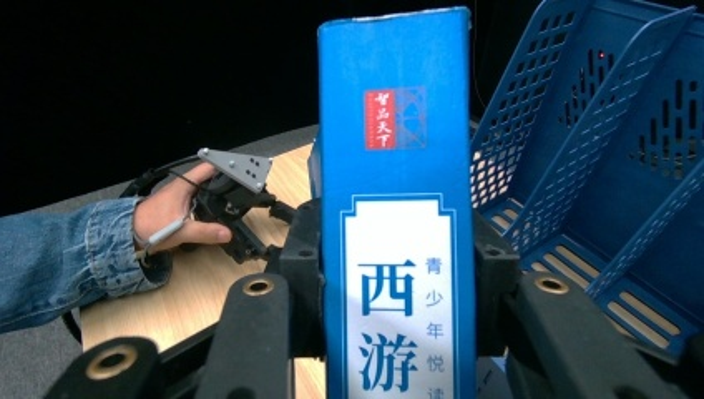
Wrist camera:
depth from camera for pixel (535, 235)
(A) 161.2cm
(B) 41.4cm
(C) 81.7cm
B
Is the blue book at (396, 206) out past 12cm from the camera?
(A) No
(B) Yes
A
Which is nearest the camera out of pixel (404, 35) and pixel (586, 177)?
(A) pixel (586, 177)
(B) pixel (404, 35)
B
Pixel (472, 295) further away than pixel (289, 112)?
(A) Yes
(B) No
B
